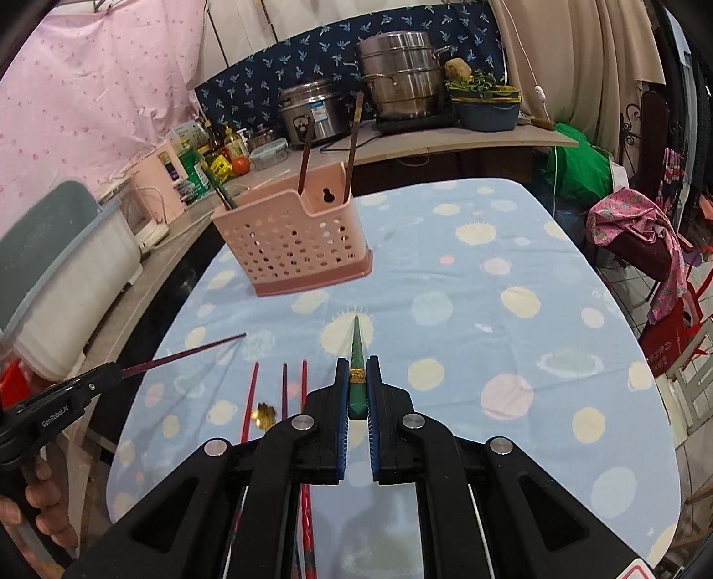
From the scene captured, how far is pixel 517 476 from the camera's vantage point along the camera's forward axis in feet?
0.165

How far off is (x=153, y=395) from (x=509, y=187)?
2.412 feet

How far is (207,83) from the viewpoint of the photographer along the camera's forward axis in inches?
38.67

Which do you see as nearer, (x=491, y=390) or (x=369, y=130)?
(x=491, y=390)

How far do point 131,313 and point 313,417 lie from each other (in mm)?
508

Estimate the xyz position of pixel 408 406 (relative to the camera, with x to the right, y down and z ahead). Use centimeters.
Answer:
(1.7, 3.9, 8.8)

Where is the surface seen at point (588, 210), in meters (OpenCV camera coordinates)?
(0.883, -0.310, 0.777)

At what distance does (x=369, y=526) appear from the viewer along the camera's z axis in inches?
6.47

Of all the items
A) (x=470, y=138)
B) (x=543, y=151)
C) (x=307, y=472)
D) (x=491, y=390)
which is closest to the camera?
(x=307, y=472)

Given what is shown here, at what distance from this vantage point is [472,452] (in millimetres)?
66

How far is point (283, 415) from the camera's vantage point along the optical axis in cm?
26.3

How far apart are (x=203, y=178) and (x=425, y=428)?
1.104 meters

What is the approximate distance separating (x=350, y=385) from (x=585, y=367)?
24.2 centimetres

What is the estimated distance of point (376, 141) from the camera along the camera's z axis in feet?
2.723

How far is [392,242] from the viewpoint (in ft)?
1.409

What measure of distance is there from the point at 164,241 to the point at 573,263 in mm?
880

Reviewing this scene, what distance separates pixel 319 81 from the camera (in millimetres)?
837

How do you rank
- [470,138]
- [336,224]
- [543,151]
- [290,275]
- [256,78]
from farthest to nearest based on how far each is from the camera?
[256,78] → [543,151] → [470,138] → [290,275] → [336,224]

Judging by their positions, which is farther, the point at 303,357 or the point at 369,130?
the point at 369,130

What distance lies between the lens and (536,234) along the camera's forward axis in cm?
35.4

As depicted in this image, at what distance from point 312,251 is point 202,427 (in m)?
0.264

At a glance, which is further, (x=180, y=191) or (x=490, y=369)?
(x=180, y=191)

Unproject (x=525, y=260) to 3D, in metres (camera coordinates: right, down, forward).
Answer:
(0.221, -0.040, 0.323)
